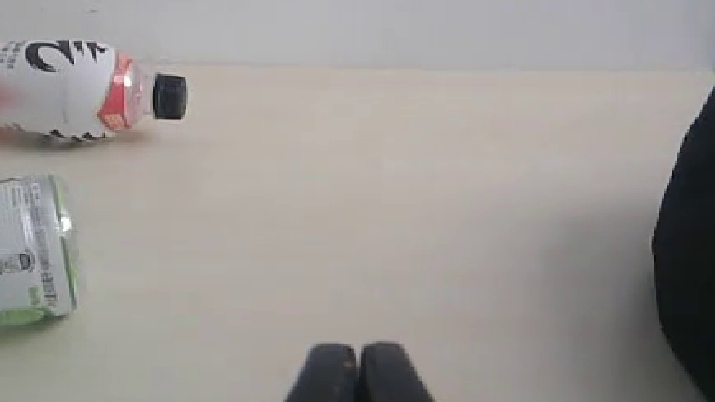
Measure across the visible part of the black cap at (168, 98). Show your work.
Physical size ≈ 2.8 cm
Edges: (167, 117), (171, 76)
Size in the image = sqrt((171 - 167)^2 + (117 - 76)^2) = 41 px
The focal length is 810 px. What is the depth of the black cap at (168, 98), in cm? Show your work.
Depth = focal length * physical size / size in the image = 810 * 2.8 / 41 = 55.3 cm
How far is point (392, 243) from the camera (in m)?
0.479
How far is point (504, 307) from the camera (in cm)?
43.2
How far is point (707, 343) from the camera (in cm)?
36.8
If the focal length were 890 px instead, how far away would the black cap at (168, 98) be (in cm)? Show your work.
Depth = focal length * physical size / size in the image = 890 * 2.8 / 41 = 60.8 cm
